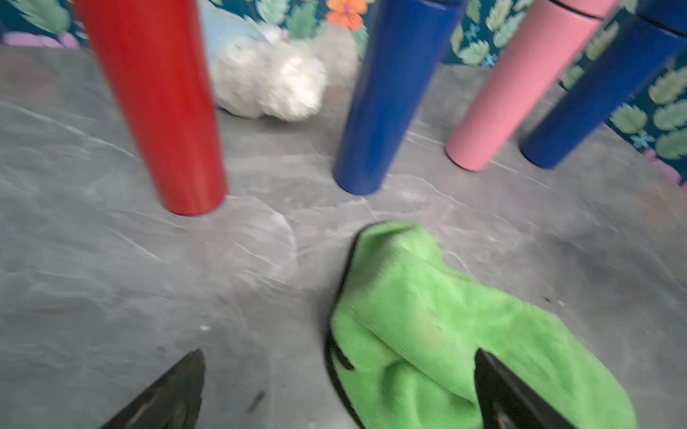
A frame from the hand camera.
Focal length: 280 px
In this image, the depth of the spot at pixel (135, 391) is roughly 18.7 cm.
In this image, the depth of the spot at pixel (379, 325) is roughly 20.4 cm.
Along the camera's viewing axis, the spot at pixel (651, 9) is 31.5 cm out.
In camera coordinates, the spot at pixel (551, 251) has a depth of 34.5 cm.
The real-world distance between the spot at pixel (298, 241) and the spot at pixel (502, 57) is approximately 30.0 cm.
